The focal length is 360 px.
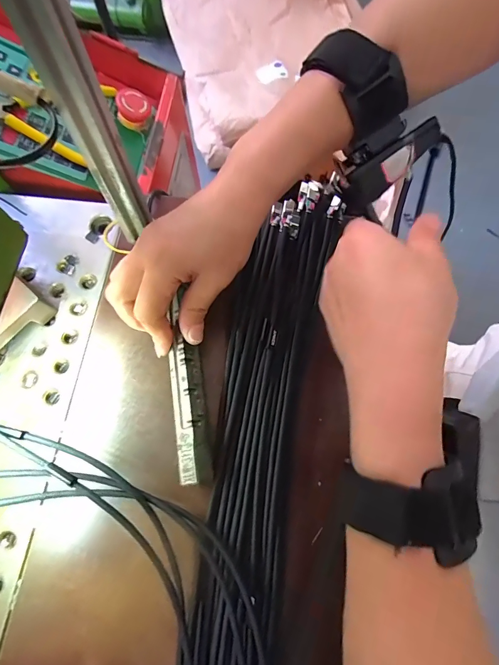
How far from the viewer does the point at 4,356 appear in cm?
28.2

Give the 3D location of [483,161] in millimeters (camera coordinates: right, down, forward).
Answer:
(251, -184, 392)

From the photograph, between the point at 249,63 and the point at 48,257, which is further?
the point at 249,63

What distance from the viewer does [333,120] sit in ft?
0.710

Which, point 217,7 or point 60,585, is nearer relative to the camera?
point 60,585

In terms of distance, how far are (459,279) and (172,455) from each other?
0.466 m

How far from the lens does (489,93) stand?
32.3cm

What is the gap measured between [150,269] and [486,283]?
477mm

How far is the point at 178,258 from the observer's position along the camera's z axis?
0.749 feet

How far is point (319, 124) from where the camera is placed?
0.711ft

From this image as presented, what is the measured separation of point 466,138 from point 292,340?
299 mm

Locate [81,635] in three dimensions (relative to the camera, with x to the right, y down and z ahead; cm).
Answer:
(-10.2, 18.5, 22.2)

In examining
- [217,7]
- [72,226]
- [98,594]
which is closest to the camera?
[98,594]

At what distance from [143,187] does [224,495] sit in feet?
1.003

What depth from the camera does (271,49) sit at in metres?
1.420

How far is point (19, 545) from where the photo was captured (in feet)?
0.788

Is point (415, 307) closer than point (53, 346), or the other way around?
point (415, 307)

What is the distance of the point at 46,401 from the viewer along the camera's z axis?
271 mm

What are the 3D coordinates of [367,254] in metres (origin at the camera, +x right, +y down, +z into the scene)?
(0.060, -0.040, 0.185)

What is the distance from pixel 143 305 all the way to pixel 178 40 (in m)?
1.646

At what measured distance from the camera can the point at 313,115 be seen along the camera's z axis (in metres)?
0.214

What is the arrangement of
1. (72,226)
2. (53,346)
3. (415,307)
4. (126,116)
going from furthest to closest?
1. (126,116)
2. (72,226)
3. (53,346)
4. (415,307)

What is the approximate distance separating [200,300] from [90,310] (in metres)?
0.105
